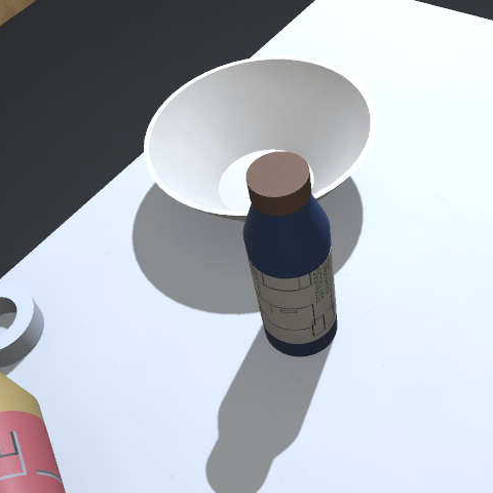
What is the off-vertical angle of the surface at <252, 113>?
38°.
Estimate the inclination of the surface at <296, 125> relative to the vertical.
38°.
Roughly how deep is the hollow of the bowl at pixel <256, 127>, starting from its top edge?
53 mm.
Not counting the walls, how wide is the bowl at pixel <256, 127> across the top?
148 mm.
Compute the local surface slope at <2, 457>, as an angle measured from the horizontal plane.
25°.
